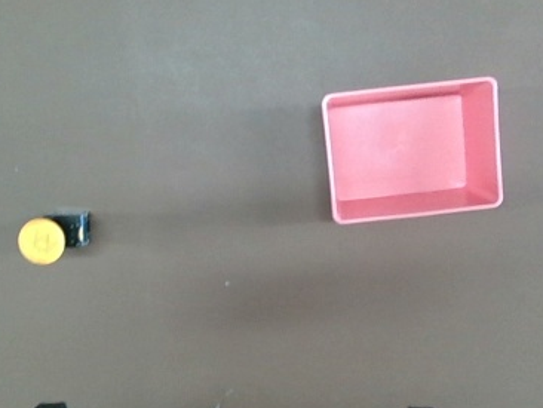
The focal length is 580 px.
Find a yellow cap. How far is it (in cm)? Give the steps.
Position in the image: (42, 241)
Opposite edges: (18, 241), (64, 241)
Size in pixels = 64 − 18 = 46 px
Actual size ≈ 3.9 cm
Depth = focal length × actual size ÷ size in pixels = 580 × 3.9 ÷ 46 = 49.2 cm
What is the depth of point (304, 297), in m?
0.567
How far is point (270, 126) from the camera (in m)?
0.542
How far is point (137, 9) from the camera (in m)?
0.526
